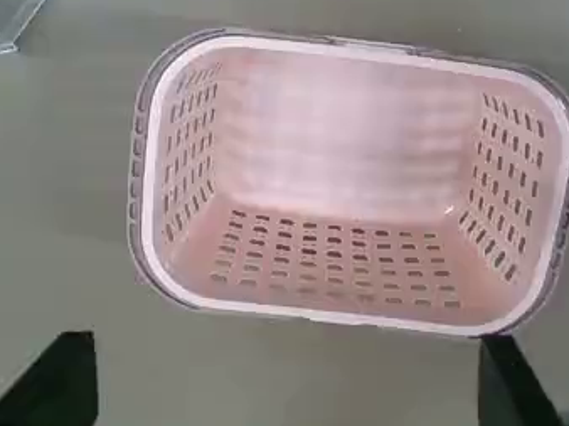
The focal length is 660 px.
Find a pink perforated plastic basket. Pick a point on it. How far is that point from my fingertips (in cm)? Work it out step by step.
Where the fingertips would meet: pixel (291, 344), depth ≈ 15.6 cm
Pink perforated plastic basket: pixel (354, 194), depth ≈ 61.6 cm
Ahead = object depth - fingertip depth = 61.6 - 15.6 = 46.0 cm
Right of the fingertips ≈ 3.5 cm
Down from the fingertips ≈ 0.8 cm
Straight-line distance = √(ahead² + right² + down²) = √(46.0² + 3.5² + 0.8²) = 46.1 cm
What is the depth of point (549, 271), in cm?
45.1
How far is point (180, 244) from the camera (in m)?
0.49
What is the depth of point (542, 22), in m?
0.59
